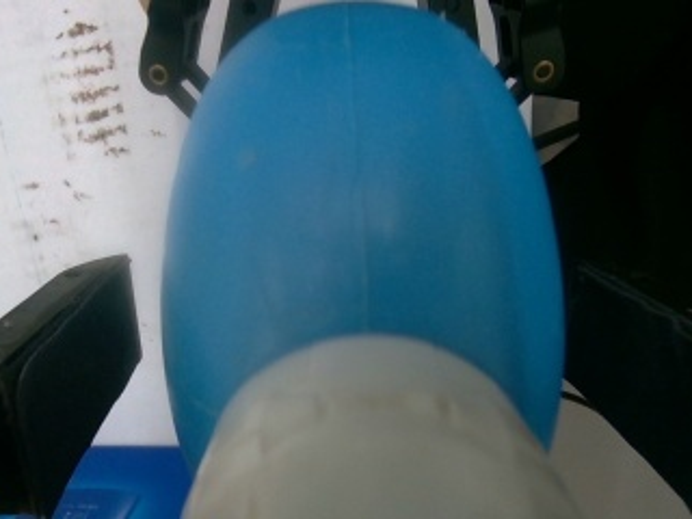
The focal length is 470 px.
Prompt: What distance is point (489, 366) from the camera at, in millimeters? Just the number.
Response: 74

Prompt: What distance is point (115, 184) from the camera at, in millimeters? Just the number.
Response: 265

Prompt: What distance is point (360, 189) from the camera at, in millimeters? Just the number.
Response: 72

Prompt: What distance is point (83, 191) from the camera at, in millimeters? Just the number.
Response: 266

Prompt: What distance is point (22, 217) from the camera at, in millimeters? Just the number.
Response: 269

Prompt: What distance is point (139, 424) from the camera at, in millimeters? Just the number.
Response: 308

